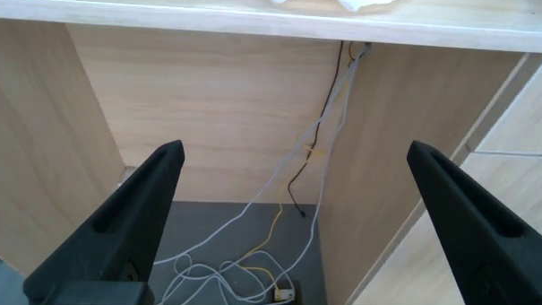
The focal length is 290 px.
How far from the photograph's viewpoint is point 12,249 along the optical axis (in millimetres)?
646

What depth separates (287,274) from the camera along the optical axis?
1073 mm

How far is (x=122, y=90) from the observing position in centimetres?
90.0

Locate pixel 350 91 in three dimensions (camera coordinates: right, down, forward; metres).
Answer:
(0.226, -0.170, 0.861)

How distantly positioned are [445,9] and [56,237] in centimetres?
91.2

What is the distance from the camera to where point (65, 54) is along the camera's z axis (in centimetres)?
78.0

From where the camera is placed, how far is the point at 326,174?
1.10 metres

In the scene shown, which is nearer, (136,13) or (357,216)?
(136,13)

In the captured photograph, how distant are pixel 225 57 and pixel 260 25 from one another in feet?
2.03

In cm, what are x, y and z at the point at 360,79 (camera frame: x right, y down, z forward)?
(23.2, -18.5, 78.7)

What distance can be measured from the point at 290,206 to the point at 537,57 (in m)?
1.02

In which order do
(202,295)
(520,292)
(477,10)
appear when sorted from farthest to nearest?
1. (202,295)
2. (477,10)
3. (520,292)

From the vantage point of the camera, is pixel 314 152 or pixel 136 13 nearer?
pixel 136 13

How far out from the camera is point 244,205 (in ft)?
4.10

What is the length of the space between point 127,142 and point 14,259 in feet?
1.54

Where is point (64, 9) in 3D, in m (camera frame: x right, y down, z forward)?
(-0.154, -0.107, 0.236)

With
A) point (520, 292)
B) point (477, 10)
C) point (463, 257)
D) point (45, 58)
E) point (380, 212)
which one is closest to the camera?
point (520, 292)

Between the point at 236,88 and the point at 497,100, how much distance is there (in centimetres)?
66.9

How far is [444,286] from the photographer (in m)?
0.67

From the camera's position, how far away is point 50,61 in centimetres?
72.6

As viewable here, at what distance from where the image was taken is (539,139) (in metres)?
0.34

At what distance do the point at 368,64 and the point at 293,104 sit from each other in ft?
0.85

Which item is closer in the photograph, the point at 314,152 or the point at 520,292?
the point at 520,292
